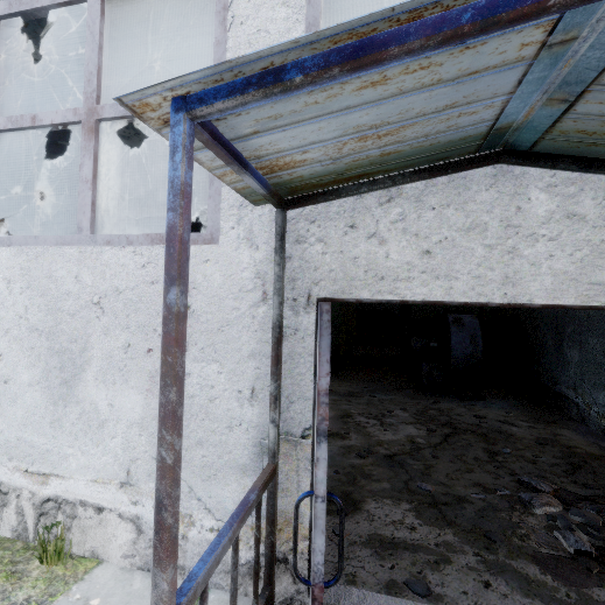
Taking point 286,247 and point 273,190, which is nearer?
point 273,190

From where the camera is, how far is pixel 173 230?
1.34m

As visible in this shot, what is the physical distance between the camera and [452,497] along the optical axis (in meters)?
4.41

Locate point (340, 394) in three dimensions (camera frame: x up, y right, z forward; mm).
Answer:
(-2136, 871, 8887)

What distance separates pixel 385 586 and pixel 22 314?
3.88 metres

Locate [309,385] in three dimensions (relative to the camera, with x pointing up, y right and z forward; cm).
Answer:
(-61, 4, 281)

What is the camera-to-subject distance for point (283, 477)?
9.37 feet

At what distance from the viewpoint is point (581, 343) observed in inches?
297

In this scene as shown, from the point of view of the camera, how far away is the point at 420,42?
117 centimetres

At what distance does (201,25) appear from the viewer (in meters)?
6.23

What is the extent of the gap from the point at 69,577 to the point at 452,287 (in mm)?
3721

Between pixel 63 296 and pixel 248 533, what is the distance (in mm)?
2559

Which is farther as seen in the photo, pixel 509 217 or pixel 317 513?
pixel 509 217

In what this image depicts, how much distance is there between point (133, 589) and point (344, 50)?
3781 millimetres

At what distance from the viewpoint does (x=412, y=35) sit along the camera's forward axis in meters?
1.17

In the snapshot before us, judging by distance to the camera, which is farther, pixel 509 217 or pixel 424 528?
pixel 424 528

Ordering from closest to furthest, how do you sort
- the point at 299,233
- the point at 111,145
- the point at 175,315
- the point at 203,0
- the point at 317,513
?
the point at 175,315
the point at 317,513
the point at 299,233
the point at 203,0
the point at 111,145

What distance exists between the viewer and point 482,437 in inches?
253

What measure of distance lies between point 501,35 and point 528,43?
15 centimetres

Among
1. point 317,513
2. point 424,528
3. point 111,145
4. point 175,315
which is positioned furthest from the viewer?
point 111,145

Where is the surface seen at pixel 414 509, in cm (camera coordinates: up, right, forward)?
(-218, 117, 410)

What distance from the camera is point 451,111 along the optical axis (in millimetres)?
1823

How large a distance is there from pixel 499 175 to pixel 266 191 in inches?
61.9
